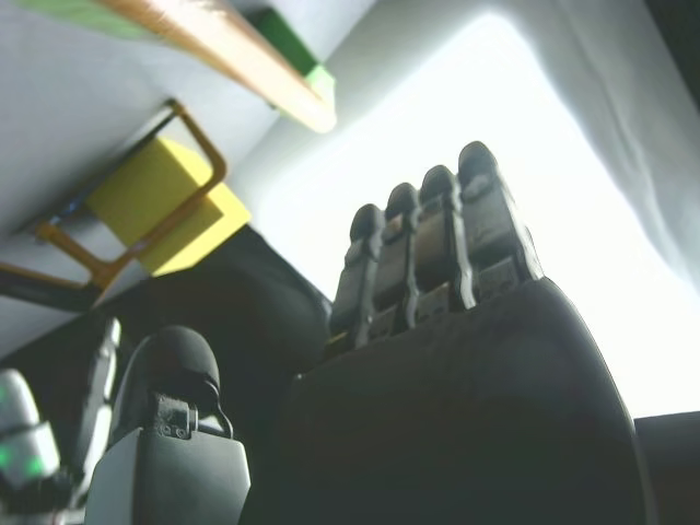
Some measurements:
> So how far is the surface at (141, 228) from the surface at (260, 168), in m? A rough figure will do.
0.38 metres
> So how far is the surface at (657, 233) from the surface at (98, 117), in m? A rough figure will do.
0.70 metres
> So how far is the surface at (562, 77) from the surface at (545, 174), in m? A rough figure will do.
0.13 metres
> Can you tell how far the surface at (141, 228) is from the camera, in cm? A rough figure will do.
38 centimetres
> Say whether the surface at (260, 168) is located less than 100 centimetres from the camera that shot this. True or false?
True
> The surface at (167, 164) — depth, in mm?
375 millimetres
